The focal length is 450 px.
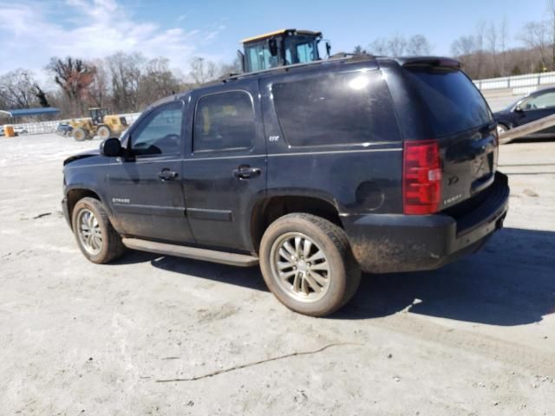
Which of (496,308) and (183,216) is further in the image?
(183,216)

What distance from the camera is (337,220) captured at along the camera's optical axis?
3.64 metres

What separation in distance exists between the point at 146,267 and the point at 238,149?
7.15ft

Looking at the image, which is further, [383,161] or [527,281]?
[527,281]

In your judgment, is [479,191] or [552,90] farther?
[552,90]

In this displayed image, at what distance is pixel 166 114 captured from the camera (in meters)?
4.55

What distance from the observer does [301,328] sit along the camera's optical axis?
3.49 m

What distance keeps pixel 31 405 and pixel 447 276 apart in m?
3.44

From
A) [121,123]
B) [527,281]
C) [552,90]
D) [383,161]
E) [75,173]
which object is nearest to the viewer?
[383,161]

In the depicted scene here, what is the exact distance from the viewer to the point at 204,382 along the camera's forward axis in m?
2.93

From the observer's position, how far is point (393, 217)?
3111 millimetres

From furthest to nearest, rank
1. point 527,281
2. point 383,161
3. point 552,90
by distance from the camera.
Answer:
point 552,90, point 527,281, point 383,161

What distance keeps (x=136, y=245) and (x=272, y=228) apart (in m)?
1.91

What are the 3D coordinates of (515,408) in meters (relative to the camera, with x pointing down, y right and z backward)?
(1.08, 1.28, -2.44)

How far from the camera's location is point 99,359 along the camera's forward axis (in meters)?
3.30

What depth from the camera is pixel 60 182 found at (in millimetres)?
12477

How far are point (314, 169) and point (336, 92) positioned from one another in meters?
0.58

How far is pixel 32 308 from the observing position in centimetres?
432

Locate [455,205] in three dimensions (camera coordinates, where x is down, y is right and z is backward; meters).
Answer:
(-0.02, 1.31, -3.33)

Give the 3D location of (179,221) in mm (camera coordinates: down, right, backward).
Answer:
(130, -953, -4398)

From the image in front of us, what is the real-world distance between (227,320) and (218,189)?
1115 mm

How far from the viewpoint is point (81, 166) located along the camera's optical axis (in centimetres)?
535

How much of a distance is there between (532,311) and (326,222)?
1.70 m
